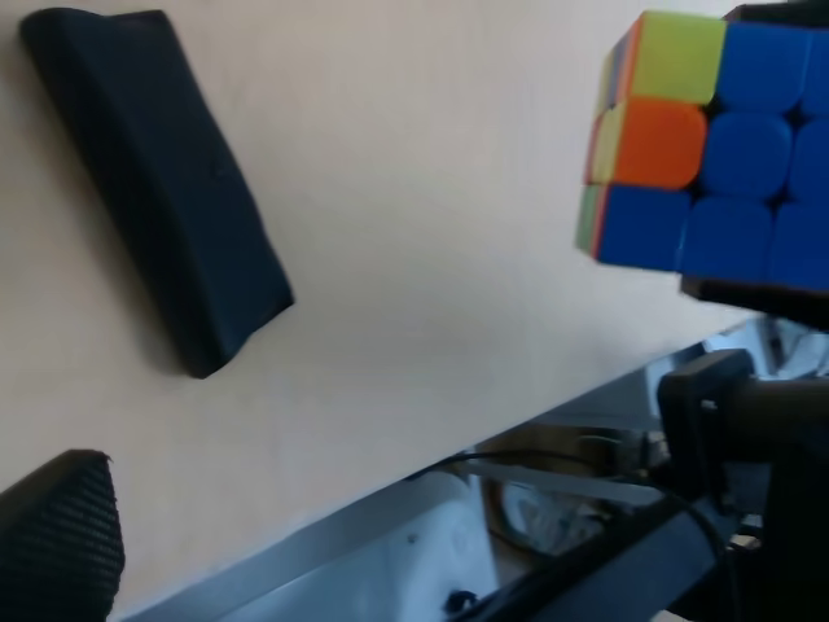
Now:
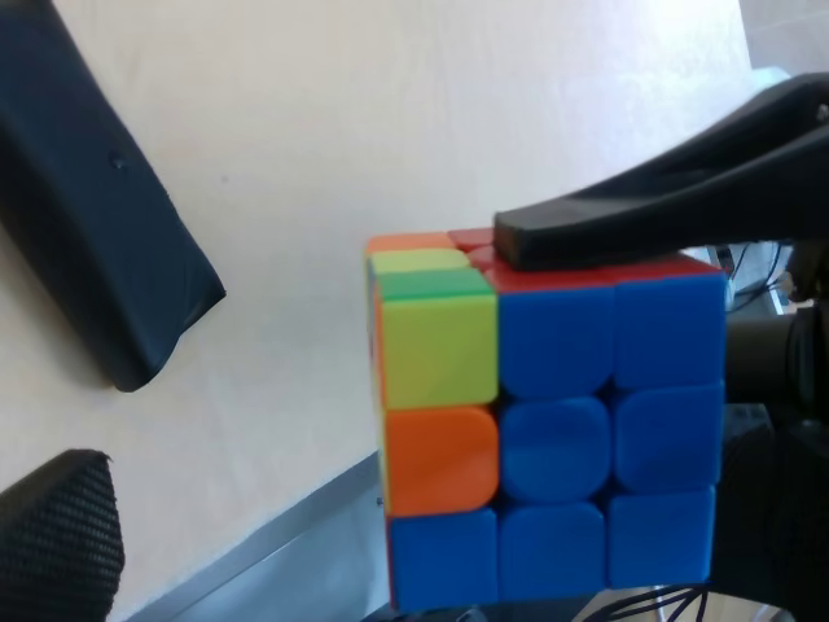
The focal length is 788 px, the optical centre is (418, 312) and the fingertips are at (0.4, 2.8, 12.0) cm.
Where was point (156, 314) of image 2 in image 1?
[234, 308]
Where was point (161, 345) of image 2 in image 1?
[234, 336]
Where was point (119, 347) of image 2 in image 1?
[198, 333]
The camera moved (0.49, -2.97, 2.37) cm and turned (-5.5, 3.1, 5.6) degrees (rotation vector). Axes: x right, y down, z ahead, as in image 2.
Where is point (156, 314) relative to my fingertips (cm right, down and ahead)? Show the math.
Match in image 1: (234, 308)
Lens distortion: small
Corrected for the turn = (234, 308) rotated by (5.5, -3.1, -5.6) degrees = (184, 252)
Parallax in y = 252 - 314 = -62 px
Pixels from centre = 252 - 312 = -60 px
Depth = (focal length · move down - pixels from centre · move ahead) / parallax = (788 · (-2.97) - (-60) · 2.37) / (-62) = (-2340.36 - (-142.2)) / (-62) = -2198.16 / (-62) = 35.5 cm
Right of the camera = (x - centre x) · depth / focal length = (156 - 418) · 35.5 / 788 = -11.8 cm
Down from the camera = (y - centre y) · depth / focal length = (314 - 312) · 35.5 / 788 = 0.1 cm
From the fingertips = (right, down, depth) - fingertips = (-11.8, 0.1, 35.5) - (0.4, 2.8, 12.0) = (-12.2, -2.7, 23.5) cm
If I closed now, would that point be between the fingertips? no
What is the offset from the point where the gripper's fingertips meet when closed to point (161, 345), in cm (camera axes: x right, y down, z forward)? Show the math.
Match in image 1: (234, 336)
Lens distortion: small
Corrected for the turn = (234, 336) rotated by (5.5, -3.1, -5.6) degrees = (188, 280)
Parallax in y = 280 - 345 = -65 px
Pixels from centre = 280 - 312 = -32 px
Depth = (focal length · move down - pixels from centre · move ahead) / parallax = (788 · (-2.97) - (-32) · 2.37) / (-65) = (-2340.36 - (-75.84)) / (-65) = -2264.52 / (-65) = 34.8 cm
Right of the camera = (x - centre x) · depth / focal length = (161 - 418) · 34.8 / 788 = -11.3 cm
Down from the camera = (y - centre y) · depth / focal length = (345 - 312) · 34.8 / 788 = 1.5 cm
From the fingertips = (right, down, depth) - fingertips = (-11.3, 1.5, 34.8) - (0.4, 2.8, 12.0) = (-11.7, -1.3, 22.8) cm
If I closed now, would that point be between the fingertips? no
